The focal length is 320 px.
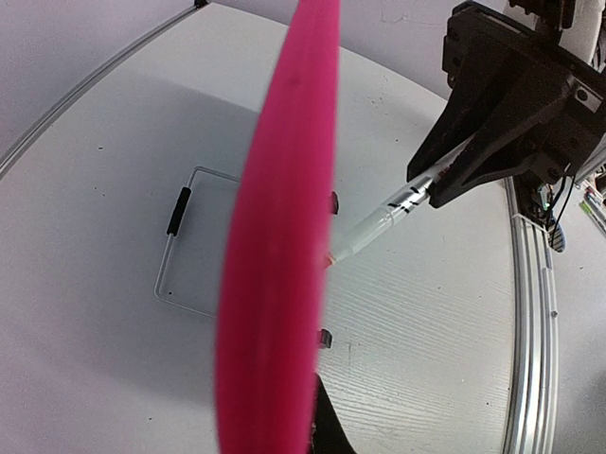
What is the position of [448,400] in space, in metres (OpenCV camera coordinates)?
(0.172, 0.201, 0.295)

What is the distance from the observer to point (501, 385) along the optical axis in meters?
0.32

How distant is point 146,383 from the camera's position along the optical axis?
238 mm

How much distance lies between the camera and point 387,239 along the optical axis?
1.257ft

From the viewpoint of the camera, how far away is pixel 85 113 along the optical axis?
363 mm

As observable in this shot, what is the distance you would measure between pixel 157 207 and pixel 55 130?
0.674 feet

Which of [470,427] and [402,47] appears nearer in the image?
[470,427]

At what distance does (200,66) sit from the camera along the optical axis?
0.46 meters

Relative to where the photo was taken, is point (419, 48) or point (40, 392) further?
point (419, 48)

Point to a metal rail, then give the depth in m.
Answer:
(530, 312), 0.375 m

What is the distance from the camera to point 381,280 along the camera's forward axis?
0.35 meters

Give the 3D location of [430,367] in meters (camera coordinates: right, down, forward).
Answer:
(0.150, 0.163, 0.312)

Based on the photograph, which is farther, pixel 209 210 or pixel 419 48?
pixel 419 48

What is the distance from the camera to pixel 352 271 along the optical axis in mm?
348

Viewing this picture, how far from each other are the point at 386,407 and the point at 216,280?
0.21m

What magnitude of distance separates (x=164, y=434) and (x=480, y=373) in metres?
0.35

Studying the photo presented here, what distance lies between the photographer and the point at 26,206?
28.0 centimetres

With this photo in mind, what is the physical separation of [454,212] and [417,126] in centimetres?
17.7
